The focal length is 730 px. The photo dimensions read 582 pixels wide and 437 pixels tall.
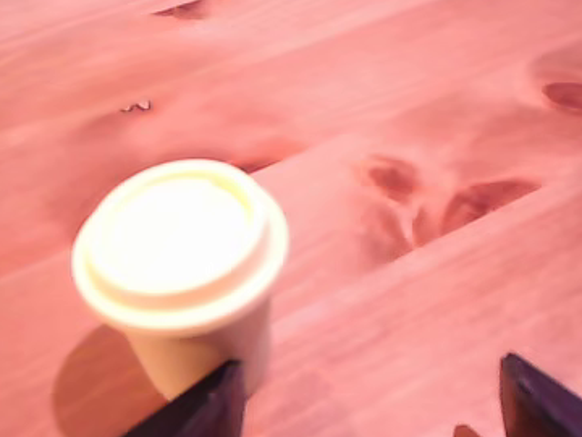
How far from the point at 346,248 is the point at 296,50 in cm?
8.7

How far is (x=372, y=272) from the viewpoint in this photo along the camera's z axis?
0.170 meters

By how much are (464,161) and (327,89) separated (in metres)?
0.050

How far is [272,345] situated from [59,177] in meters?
0.081

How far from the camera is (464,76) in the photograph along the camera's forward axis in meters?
0.222

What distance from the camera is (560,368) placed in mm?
149

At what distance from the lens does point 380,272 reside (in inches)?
6.69

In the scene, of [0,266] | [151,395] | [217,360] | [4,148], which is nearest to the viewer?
[217,360]

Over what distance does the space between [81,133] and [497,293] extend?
0.404 feet

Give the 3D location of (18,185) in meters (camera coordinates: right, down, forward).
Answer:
(-0.071, -0.009, 0.198)

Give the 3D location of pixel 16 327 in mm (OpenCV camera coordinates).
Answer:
(-60, 24, 165)

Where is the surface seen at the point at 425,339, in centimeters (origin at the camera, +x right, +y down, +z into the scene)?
(2.9, 2.6, 15.6)

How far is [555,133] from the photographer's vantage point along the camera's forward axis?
201mm

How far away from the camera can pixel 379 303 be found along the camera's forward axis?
0.537 ft

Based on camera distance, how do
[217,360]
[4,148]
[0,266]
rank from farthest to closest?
[4,148] → [0,266] → [217,360]

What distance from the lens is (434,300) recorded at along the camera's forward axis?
163 mm

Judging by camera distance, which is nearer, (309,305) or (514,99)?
(309,305)

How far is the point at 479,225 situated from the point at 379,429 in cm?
6.1

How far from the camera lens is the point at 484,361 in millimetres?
151

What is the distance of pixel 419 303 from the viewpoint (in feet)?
0.535

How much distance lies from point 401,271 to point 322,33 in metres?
0.105

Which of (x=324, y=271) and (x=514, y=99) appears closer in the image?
(x=324, y=271)

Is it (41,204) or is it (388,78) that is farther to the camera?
(388,78)
